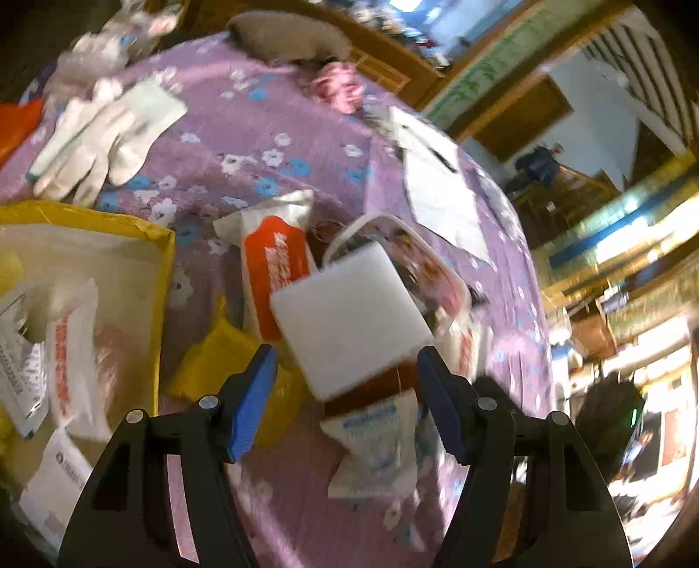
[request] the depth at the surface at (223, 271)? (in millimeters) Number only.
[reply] 173
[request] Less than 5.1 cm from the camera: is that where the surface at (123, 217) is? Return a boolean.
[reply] false
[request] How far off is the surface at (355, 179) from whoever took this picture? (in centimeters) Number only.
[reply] 28.9
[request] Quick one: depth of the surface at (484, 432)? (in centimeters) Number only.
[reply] 6.1
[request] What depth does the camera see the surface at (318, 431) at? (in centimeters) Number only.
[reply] 16.7
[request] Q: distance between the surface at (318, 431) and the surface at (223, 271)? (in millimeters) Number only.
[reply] 130
